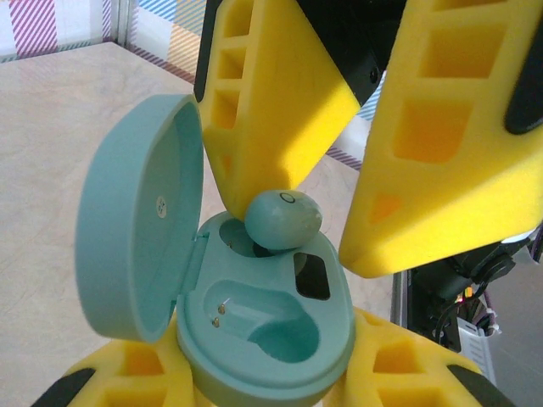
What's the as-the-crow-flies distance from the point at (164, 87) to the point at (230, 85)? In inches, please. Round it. 25
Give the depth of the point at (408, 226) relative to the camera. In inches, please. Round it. 2
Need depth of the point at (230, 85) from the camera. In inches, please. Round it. 3
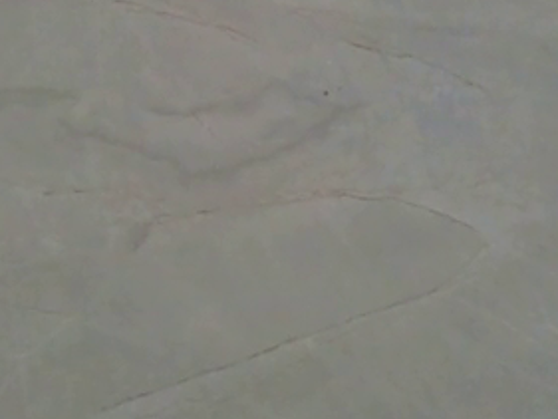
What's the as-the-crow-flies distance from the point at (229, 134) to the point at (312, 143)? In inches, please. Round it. 1
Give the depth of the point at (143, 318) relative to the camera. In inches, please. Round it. 9
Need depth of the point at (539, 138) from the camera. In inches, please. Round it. 10
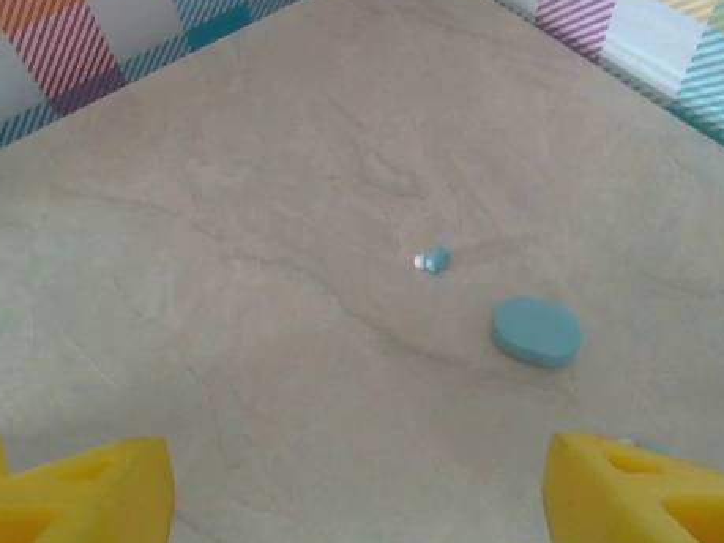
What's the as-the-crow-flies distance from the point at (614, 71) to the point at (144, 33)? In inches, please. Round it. 20
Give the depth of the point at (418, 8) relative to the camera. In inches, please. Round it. 27
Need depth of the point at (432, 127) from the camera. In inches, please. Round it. 23
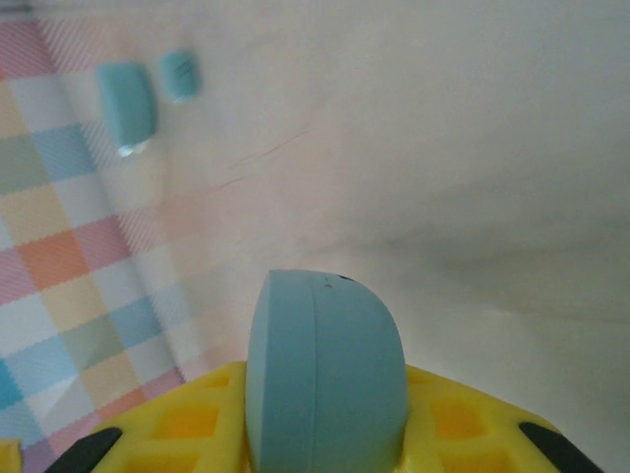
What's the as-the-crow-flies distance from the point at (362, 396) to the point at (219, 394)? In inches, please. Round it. 1
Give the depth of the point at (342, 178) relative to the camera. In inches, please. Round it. 5
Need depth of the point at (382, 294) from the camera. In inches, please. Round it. 5
